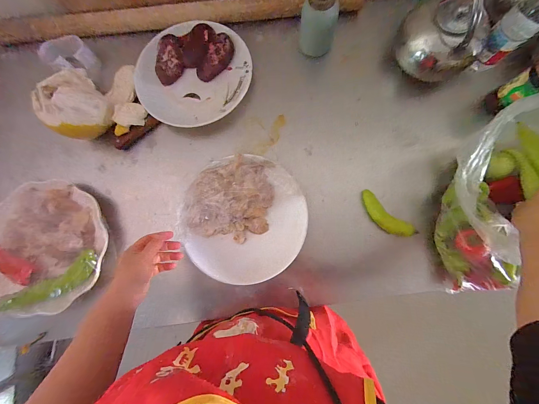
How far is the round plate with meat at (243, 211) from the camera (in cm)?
50.2
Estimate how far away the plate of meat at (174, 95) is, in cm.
54.4
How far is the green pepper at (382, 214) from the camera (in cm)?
49.4
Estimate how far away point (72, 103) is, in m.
0.458
